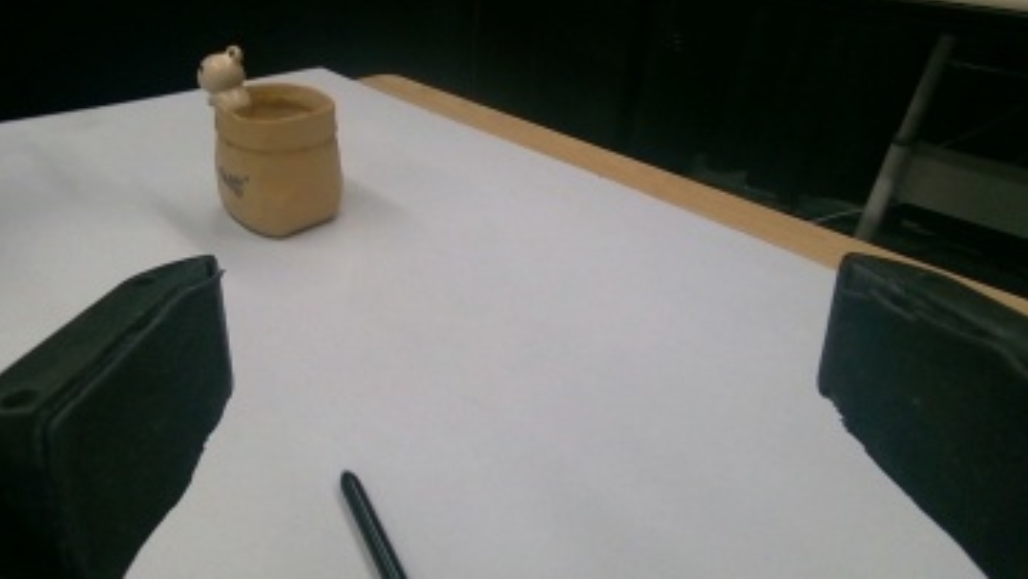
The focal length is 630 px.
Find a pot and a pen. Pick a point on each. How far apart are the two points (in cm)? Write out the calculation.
Pot: at (279, 159), depth ≈ 36.8 cm
Pen: at (370, 531), depth ≈ 21.2 cm
Offset in the image plane ≈ 16.6 cm
Depth offset = 36.8 - 21.2 = 15.6 cm
Total distance = √(offset in the image plane² + depth offset²) = √(16.6² + 15.6²) = 22.8 cm
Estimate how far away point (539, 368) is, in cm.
29.7
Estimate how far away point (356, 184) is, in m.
0.46
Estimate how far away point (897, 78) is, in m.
1.70
